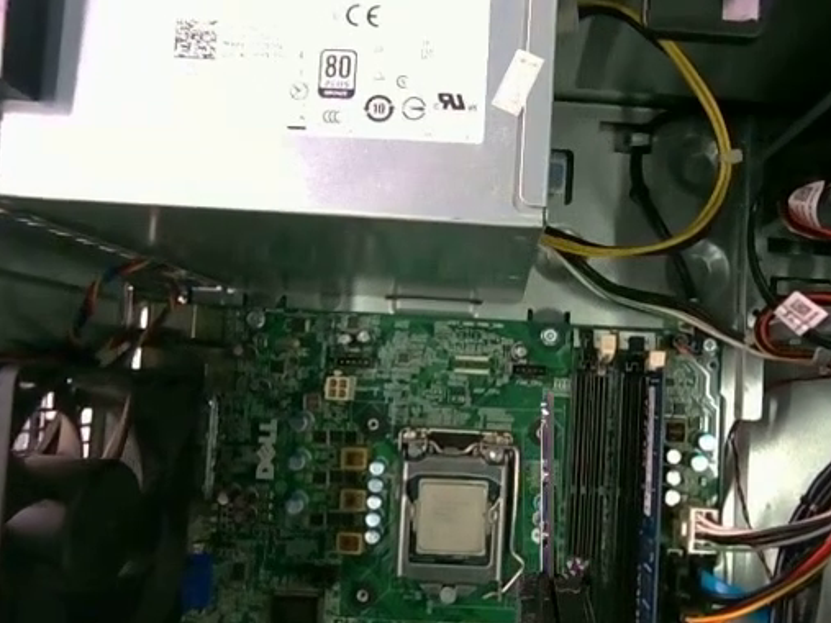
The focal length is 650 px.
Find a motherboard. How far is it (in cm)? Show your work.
Position in the image: (410, 461)
Edge pixels: (201, 500), (676, 522)
Span in the image = √((676 − 201)² + (522 − 500)²) = 476 px
True span ≈ 20.9 cm
Distance from the camera = focal length × true span ÷ span in the image = 650 × 20.9 ÷ 476 = 28.5 cm
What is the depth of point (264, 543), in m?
0.29
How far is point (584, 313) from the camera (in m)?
0.30
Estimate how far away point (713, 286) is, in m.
0.31
